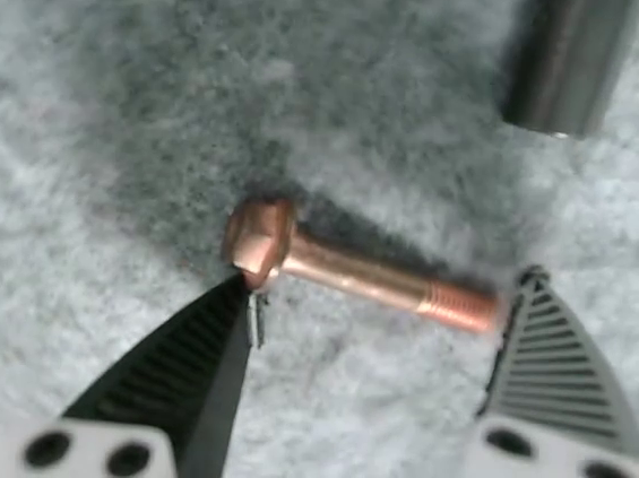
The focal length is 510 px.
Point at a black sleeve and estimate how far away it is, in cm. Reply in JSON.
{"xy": [572, 44], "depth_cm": 10.0}
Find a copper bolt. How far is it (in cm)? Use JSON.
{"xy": [351, 276], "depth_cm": 11.3}
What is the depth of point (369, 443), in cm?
13.4
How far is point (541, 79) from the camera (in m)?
0.103
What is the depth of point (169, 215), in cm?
11.0
